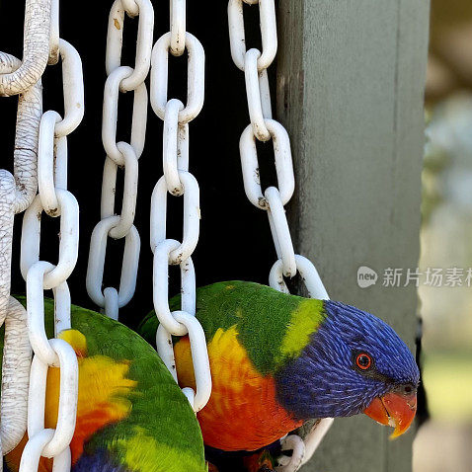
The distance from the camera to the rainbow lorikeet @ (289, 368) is 0.458 meters.
